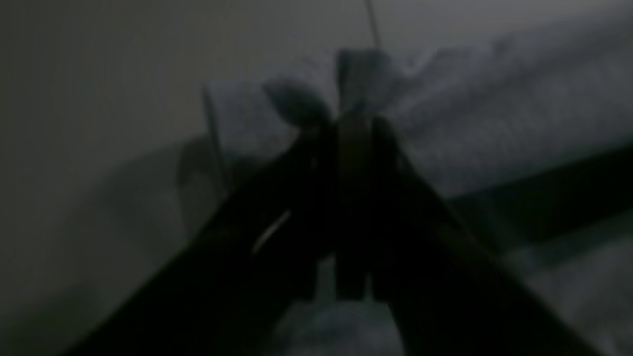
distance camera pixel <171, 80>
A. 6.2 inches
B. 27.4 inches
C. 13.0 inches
A
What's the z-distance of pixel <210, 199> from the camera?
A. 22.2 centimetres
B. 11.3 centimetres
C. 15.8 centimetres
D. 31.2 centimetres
C
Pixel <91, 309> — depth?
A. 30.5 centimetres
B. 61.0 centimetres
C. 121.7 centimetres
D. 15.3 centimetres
D
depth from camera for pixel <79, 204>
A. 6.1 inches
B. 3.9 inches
A
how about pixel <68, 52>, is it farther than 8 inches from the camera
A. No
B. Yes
A
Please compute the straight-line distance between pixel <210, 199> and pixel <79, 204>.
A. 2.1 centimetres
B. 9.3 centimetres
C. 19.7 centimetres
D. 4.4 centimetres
D
